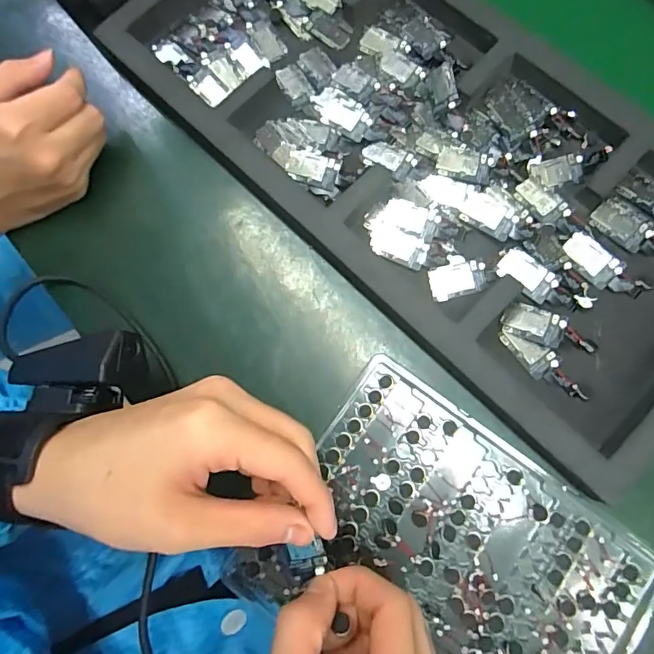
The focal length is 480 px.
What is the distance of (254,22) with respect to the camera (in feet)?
1.200

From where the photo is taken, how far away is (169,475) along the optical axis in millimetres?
220

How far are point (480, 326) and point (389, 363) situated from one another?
0.066 m

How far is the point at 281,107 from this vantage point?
35.0 centimetres

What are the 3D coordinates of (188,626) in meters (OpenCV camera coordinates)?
(-0.100, 0.218, 0.380)

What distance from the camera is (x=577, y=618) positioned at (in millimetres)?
286

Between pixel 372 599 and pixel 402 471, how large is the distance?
0.298 ft

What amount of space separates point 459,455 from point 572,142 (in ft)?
0.775

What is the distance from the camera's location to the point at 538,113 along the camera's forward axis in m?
0.325

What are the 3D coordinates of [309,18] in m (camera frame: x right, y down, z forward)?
(-0.014, -0.247, 0.361)

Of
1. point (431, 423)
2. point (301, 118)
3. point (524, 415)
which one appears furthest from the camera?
point (301, 118)

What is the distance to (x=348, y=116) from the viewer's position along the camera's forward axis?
1.122 feet

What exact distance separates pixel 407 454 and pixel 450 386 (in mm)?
52

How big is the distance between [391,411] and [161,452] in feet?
0.496

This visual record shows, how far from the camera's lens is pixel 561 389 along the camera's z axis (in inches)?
11.74

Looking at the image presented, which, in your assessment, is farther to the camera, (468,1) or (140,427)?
(468,1)

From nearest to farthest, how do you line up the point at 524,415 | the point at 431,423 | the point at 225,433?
1. the point at 225,433
2. the point at 524,415
3. the point at 431,423

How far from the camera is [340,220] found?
316mm

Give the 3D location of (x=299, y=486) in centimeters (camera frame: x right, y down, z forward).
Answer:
(-1.1, 7.3, 23.0)

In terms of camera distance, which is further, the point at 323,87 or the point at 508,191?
the point at 323,87

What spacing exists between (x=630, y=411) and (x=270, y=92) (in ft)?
1.086

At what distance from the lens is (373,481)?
0.311 metres

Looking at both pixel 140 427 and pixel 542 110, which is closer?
pixel 140 427
